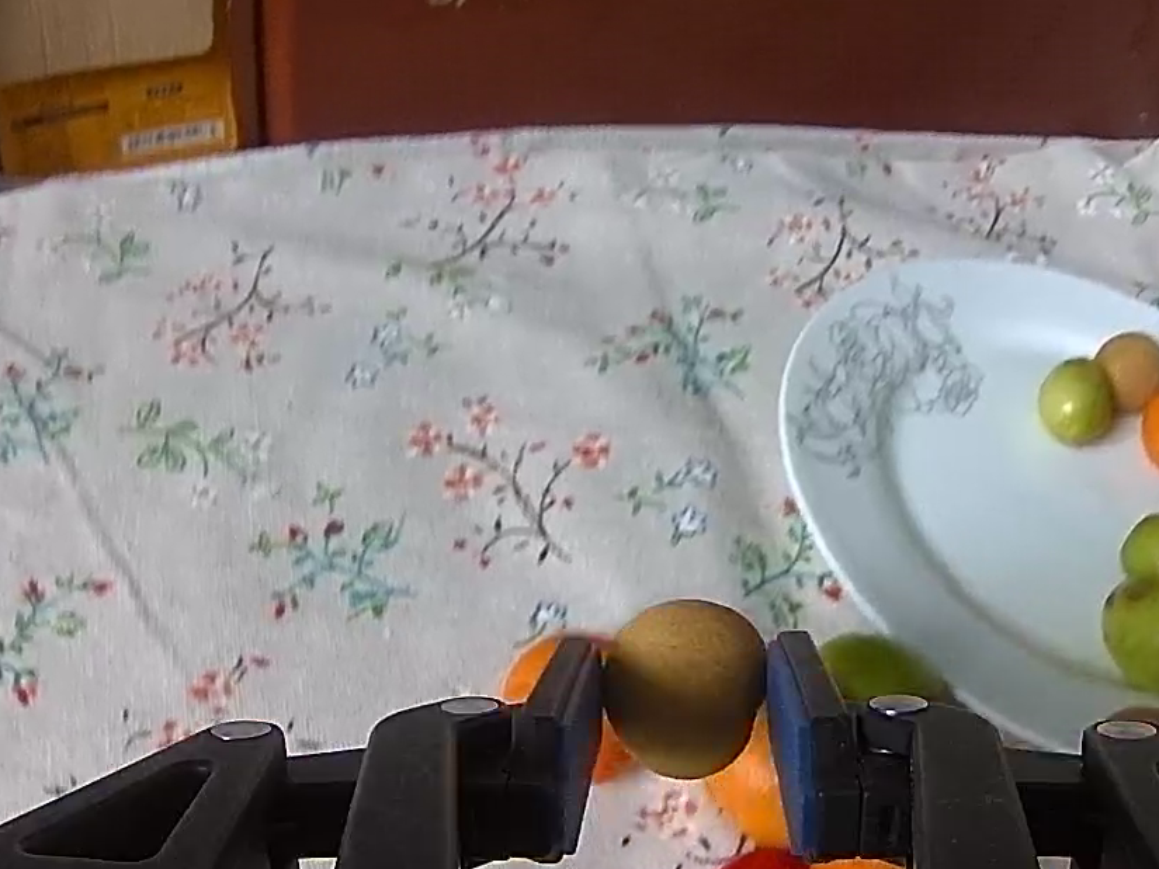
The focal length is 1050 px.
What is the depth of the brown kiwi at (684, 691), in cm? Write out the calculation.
Physical size ≈ 2.7 cm
Opposite edges: (684, 600), (684, 779)
Size in pixels = 779 − 600 = 179 px
Depth = focal length × physical size / size in pixels = 1050 × 2.7 / 179 = 15.8 cm
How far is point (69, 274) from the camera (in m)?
0.300
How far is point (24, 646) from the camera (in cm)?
21.1
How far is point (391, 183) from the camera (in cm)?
35.5
